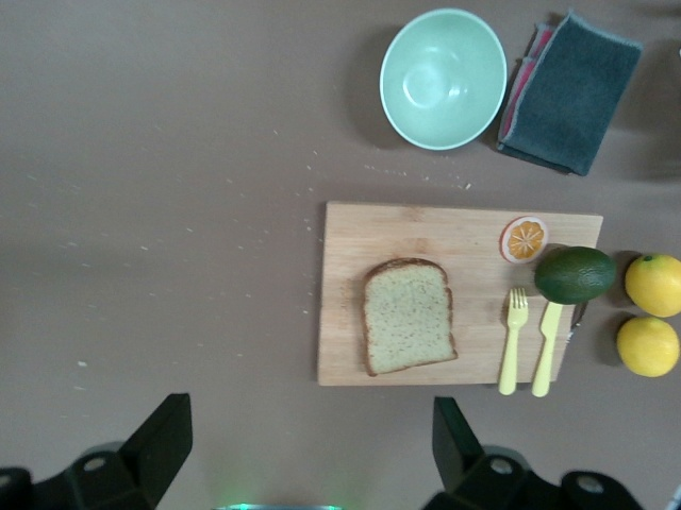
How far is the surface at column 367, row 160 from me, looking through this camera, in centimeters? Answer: About 44.7 centimeters
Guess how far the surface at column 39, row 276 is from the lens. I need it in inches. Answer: About 17.8 inches
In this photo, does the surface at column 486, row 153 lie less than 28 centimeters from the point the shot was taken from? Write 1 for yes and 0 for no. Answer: 0
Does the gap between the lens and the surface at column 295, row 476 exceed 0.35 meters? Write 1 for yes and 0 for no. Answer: 1
